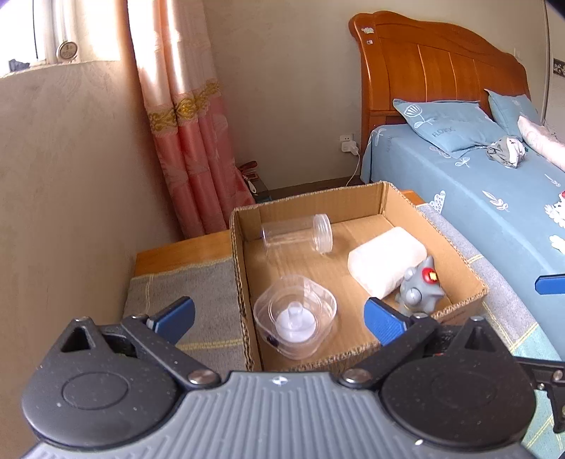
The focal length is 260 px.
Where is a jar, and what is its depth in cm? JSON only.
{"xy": [296, 232], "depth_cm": 33.2}
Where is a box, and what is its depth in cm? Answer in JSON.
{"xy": [357, 208], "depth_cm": 38.7}
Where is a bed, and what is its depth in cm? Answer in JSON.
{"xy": [494, 197], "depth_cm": 60.0}
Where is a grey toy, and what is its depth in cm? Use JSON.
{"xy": [420, 288], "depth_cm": 21.4}
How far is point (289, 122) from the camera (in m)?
1.175
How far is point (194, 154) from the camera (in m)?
0.567
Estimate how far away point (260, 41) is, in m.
0.909
